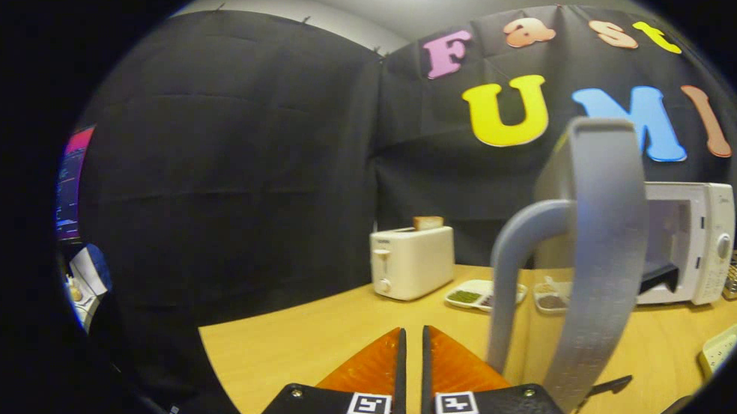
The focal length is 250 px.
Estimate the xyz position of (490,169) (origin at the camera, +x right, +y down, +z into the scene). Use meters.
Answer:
(0.388, -0.149, 0.716)

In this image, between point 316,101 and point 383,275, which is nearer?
point 383,275

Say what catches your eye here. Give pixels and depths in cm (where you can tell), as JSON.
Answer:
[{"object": "toaster", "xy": [410, 260], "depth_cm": 47.9}, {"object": "microwave door", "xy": [601, 253]}, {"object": "food trays", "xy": [481, 293], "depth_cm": 43.4}, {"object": "wooden table", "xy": [290, 335], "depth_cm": 36.0}]

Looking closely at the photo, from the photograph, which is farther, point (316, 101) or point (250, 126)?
point (316, 101)

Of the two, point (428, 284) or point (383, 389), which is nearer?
point (383, 389)

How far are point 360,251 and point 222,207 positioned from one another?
0.558m

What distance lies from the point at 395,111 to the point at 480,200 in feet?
2.002

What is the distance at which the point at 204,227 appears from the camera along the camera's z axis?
2.116 ft

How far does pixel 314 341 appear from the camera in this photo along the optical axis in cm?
34.0

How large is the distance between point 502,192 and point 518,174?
84 millimetres

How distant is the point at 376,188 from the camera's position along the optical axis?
41.05 inches

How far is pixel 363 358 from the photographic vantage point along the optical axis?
0.097m

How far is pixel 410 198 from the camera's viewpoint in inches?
37.17

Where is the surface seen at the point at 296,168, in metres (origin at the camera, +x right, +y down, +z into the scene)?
(-0.262, -0.160, 0.856)

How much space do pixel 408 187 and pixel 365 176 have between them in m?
0.190

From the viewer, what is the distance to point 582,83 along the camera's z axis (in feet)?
1.491

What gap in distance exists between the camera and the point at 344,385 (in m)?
0.074

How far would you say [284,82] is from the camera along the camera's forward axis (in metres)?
0.834
